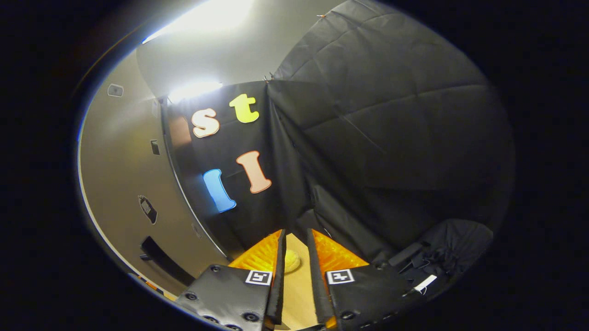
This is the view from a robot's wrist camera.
**Question:** Which one's nearer, the surface at (x=355, y=169) or the surface at (x=260, y=188)?
**Answer:** I'd say the surface at (x=355, y=169).

**Question:** what is distance of the surface at (x=366, y=71) to the camera
A rough figure will do.
**Answer:** Around 36 cm.

**Question:** When you look at this photo, can you tell me which of the two, the surface at (x=402, y=252) or the surface at (x=417, y=155), is positioned farther away from the camera that took it?
**Answer:** My answer is the surface at (x=402, y=252).

**Question:** If you measured straight from the surface at (x=244, y=152) to the surface at (x=260, y=188) with a ruler, what would you get? A rough figure will do.
**Answer:** Approximately 31 cm.

**Question:** please estimate depth for the surface at (x=290, y=185)
A rough figure will do.
**Answer:** The depth is 109 cm.

